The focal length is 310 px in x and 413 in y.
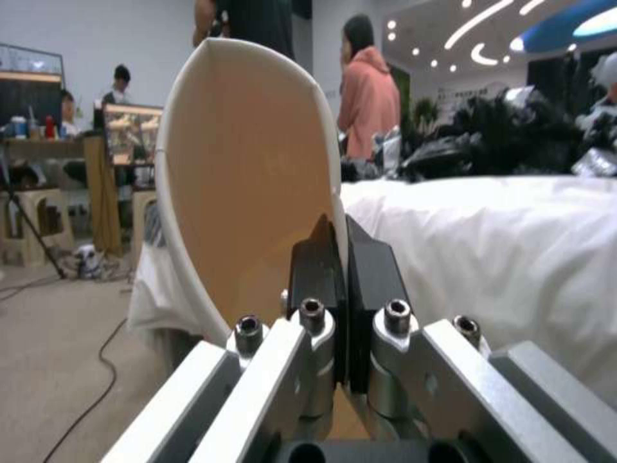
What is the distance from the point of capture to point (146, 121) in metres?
2.198

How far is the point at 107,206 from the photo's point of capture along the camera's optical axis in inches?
97.97

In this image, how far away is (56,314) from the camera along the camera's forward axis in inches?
63.36

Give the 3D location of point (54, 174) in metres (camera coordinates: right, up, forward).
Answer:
(-2.256, 0.348, 2.778)

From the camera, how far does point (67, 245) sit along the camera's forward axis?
8.152 ft

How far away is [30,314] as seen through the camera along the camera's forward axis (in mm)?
1605

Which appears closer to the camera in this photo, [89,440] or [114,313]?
[89,440]

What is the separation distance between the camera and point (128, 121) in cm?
213.4

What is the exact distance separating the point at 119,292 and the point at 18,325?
44.8 centimetres

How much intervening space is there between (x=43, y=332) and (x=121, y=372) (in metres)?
0.567

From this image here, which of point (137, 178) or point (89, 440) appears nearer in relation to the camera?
point (89, 440)

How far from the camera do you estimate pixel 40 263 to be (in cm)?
222.4

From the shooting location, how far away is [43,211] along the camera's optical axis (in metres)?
2.365

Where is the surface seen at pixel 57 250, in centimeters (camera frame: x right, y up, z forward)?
(-182.9, -12.6, 227.2)

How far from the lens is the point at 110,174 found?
2.480m

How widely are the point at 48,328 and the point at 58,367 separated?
0.346 meters

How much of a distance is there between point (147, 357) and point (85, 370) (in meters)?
0.216

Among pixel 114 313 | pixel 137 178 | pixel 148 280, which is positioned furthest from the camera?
pixel 137 178

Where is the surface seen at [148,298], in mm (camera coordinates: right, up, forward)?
(-466, -154, 909)

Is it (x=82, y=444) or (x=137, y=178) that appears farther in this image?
(x=137, y=178)

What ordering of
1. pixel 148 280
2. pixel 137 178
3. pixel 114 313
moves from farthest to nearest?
pixel 137 178, pixel 114 313, pixel 148 280

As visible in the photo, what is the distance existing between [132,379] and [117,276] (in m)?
1.114

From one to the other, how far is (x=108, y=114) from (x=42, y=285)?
2.955ft
